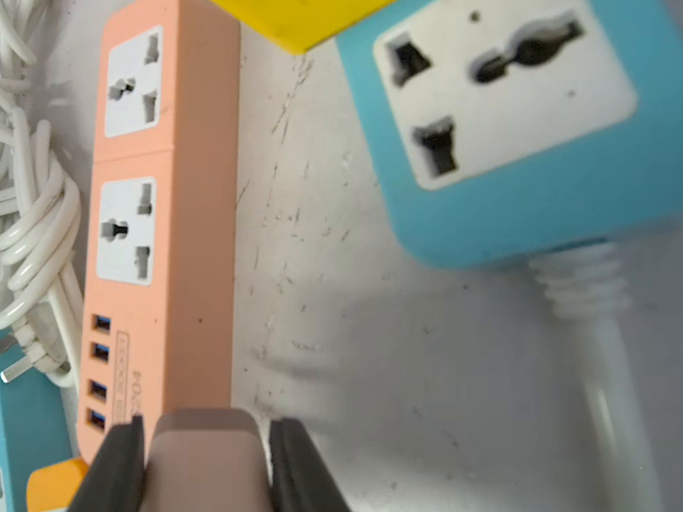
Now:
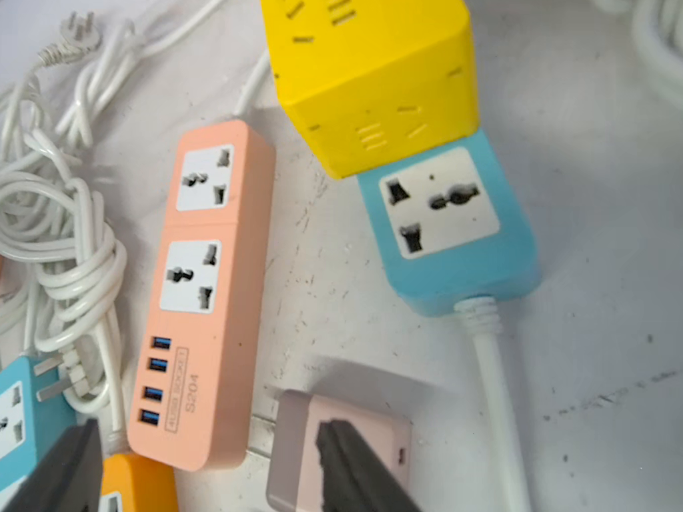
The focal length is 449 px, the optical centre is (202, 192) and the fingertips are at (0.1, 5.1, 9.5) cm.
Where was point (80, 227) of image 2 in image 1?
[18, 172]
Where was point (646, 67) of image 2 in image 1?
out of view
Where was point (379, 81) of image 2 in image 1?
out of view
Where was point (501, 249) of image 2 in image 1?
[640, 149]
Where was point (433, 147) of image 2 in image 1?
out of view
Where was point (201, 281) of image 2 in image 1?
[137, 238]
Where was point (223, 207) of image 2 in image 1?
[155, 125]
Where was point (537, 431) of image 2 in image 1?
out of view
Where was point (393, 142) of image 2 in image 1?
out of view
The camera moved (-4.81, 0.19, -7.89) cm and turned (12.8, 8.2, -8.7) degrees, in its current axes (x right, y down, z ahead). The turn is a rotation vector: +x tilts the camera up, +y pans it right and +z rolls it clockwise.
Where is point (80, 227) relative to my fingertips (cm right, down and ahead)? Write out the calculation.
Same point in image 1: (18, 172)
Lens distortion: small
Corrected for the turn = (18, 172) rotated by (-12.8, -8.2, 8.7) degrees = (-66, 240)
Shift in x = -66 − 80 = -146 px
Pixels from centre = -66 − 202 = -268 px
Depth = (focal length × move right − pixels from centre × move ahead) / shift = (449 × (-4.81) − (-268) × (-7.89)) / (-146) = (-2159.69 − 2114.52) / (-146) = -4274.21 / (-146) = 29.3 cm
Right of the camera ≈ -7.9 cm
Down from the camera ≈ 2.1 cm
From the fingertips = (right, down, depth) − fingertips = (-7.9, 2.1, 29.3) − (0.1, 5.1, 9.5) = (-8.0, -3.0, 19.8) cm
Is that point where the fingertips would close? no
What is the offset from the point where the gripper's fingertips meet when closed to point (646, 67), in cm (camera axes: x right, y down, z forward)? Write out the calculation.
Same point in image 1: out of view, so can't triangulate
Estimated depth ≈ 15.1 cm
Right of the camera ≈ 15.0 cm
Down from the camera ≈ -3.9 cm
From the fingertips = (right, down, depth) − fingertips = (15.0, -3.9, 15.1) − (0.1, 5.1, 9.5) = (14.9, -9.0, 5.6) cm
Is that point where the fingertips would close? no
